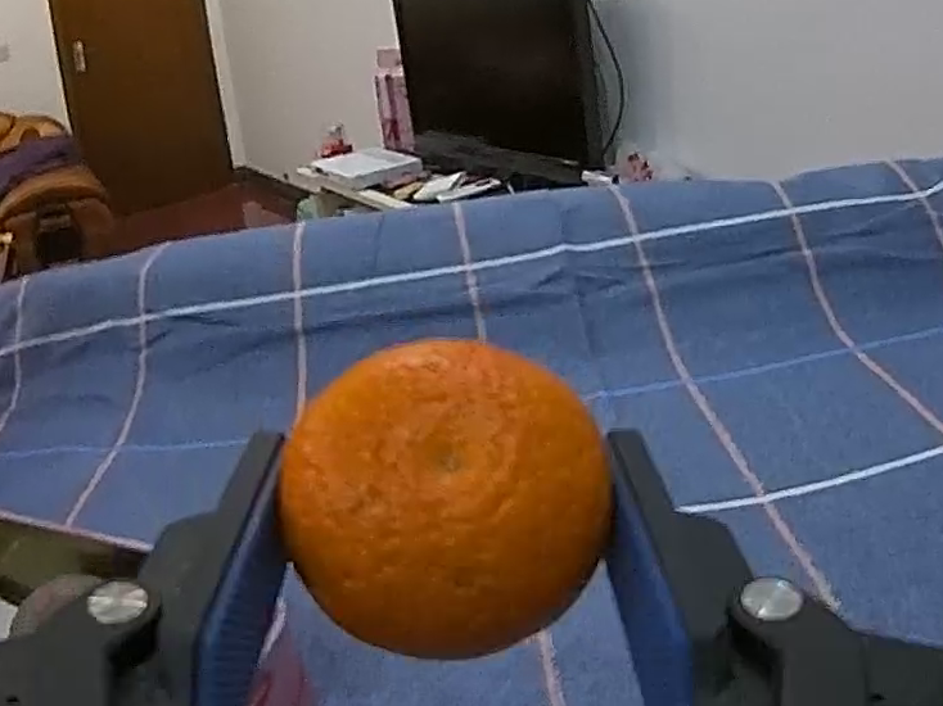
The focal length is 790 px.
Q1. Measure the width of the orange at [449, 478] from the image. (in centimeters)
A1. 4.4 centimeters

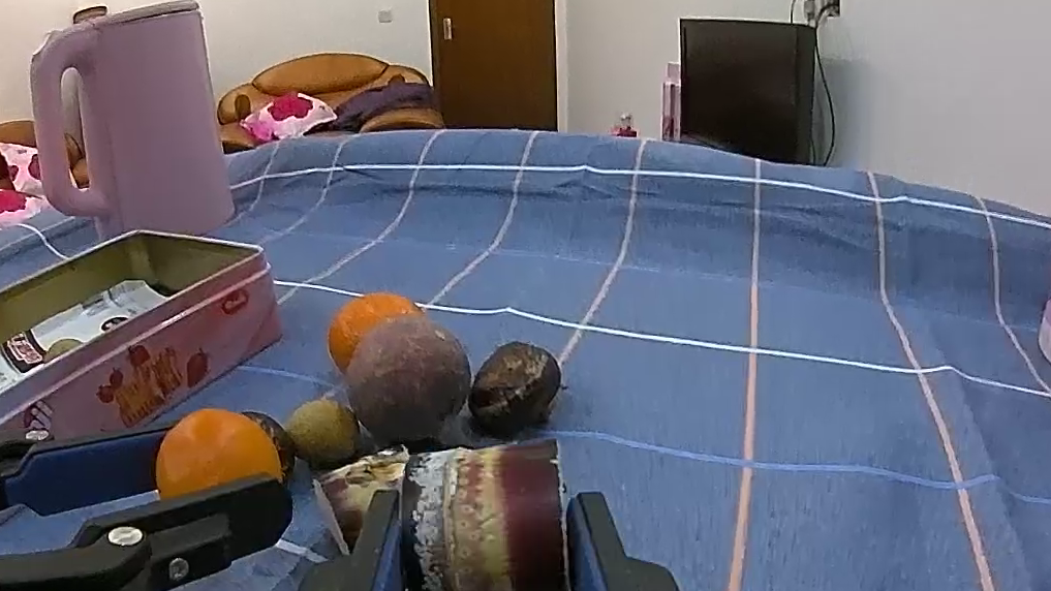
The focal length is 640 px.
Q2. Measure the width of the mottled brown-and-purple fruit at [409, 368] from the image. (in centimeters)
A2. 4.2 centimeters

